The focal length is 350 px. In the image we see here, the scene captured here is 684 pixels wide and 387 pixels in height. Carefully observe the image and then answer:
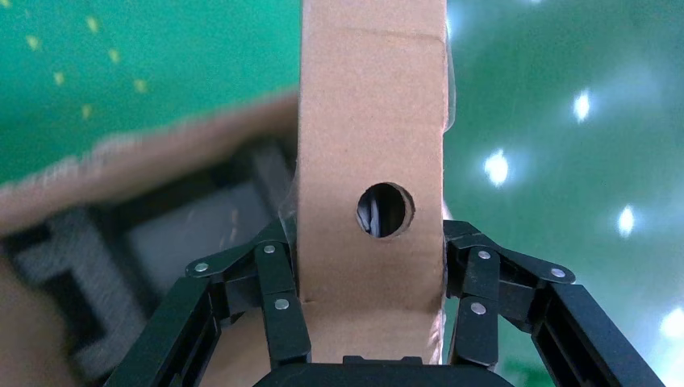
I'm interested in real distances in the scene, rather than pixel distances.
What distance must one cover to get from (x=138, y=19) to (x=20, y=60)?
0.16 m

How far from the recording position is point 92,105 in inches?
19.23

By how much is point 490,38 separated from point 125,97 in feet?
2.21

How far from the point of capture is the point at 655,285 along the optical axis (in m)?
0.85

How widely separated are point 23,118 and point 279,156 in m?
0.34

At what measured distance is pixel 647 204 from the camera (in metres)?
0.85

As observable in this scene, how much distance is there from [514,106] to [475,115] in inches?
3.89

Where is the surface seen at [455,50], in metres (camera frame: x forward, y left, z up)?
(0.682, -0.216, 0.287)

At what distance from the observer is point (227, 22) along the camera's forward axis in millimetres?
548

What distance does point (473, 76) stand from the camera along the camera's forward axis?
693mm

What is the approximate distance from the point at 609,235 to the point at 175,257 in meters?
0.91

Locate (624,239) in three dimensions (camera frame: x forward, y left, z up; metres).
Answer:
(0.823, -0.662, -0.098)

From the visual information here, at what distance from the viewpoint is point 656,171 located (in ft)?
2.81

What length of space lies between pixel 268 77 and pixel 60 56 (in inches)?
11.03

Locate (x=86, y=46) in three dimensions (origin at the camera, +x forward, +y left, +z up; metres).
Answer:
(0.487, 0.360, 0.212)

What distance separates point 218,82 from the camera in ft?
1.78

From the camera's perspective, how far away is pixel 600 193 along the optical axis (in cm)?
80.4

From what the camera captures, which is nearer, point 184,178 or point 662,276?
point 184,178

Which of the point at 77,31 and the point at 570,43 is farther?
the point at 570,43

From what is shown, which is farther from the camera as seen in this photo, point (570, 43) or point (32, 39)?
point (570, 43)

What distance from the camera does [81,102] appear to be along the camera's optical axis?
484 mm
